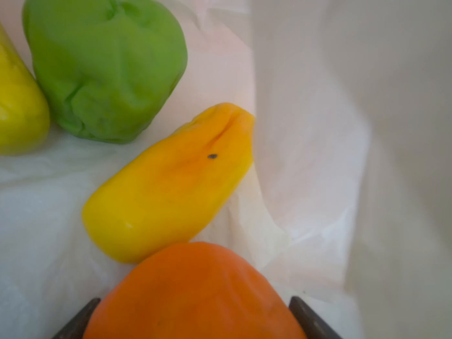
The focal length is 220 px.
Prompt: Checking: how far is the orange fruit at (193, 336) from my camera right now (cm)? Number only.
Response: 6.4

